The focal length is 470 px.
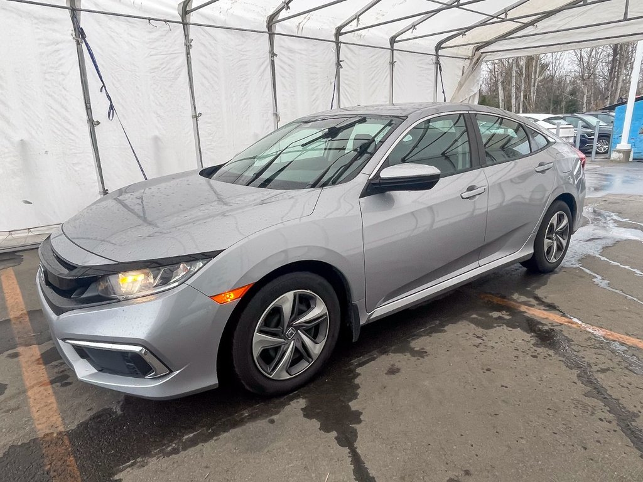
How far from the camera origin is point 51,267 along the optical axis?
233 cm

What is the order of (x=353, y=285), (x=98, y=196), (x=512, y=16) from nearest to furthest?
(x=353, y=285) → (x=98, y=196) → (x=512, y=16)

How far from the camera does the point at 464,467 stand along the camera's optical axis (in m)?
2.00

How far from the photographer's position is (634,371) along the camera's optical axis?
8.81 feet

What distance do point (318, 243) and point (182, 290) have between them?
73cm

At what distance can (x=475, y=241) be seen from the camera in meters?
3.28

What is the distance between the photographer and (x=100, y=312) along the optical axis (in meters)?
2.04

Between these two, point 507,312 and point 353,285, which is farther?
point 507,312

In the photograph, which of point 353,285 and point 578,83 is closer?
point 353,285

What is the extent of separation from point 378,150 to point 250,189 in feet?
2.70

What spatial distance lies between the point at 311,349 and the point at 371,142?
4.45 ft

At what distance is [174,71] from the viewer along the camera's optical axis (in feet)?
21.5

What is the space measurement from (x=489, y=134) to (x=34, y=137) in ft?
17.2

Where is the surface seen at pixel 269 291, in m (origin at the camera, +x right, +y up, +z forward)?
(-0.25, -0.25, 2.29)

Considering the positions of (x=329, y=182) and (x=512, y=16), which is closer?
(x=329, y=182)

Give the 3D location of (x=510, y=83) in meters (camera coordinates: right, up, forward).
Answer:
(16.21, 13.47, 39.81)

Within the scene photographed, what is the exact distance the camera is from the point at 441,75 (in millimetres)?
10508

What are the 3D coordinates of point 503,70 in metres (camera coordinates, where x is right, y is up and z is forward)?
(15.40, 14.39, 39.25)

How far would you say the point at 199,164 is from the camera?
7.07 meters

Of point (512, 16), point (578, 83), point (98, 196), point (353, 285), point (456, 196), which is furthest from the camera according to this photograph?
point (578, 83)

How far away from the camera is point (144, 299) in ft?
6.63

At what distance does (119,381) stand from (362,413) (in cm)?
117

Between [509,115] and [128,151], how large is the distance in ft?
16.1
